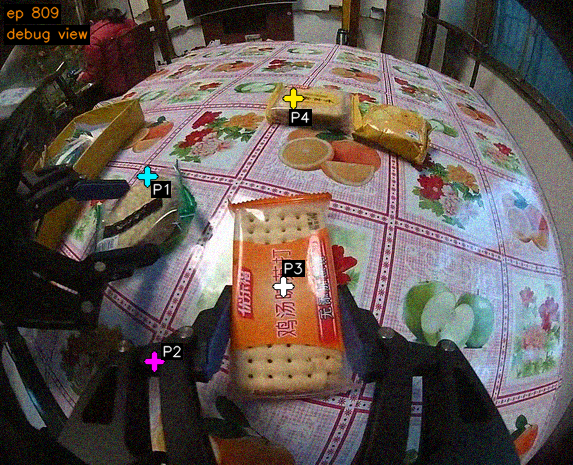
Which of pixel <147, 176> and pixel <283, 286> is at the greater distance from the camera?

pixel <147, 176>

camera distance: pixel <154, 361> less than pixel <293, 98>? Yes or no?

yes

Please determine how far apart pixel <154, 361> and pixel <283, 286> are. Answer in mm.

68mm

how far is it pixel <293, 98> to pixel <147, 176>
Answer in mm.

166mm

